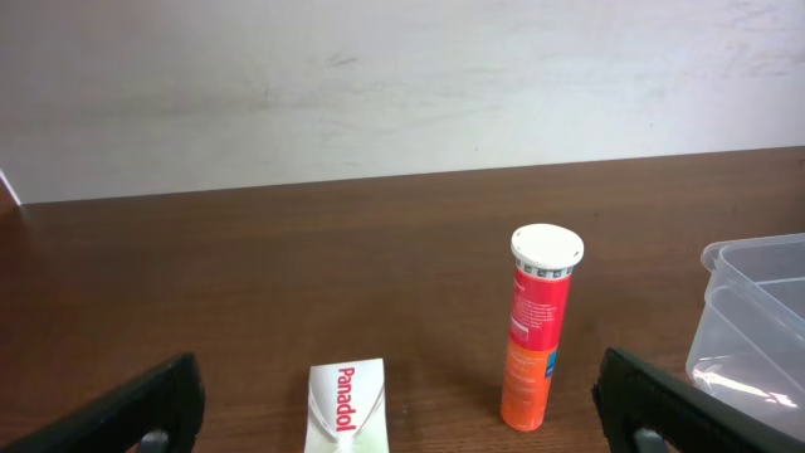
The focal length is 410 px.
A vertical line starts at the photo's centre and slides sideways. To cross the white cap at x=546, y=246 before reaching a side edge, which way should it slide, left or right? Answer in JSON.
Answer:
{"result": "right"}
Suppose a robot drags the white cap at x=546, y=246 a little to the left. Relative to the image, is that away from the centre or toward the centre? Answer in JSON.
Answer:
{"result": "toward the centre"}
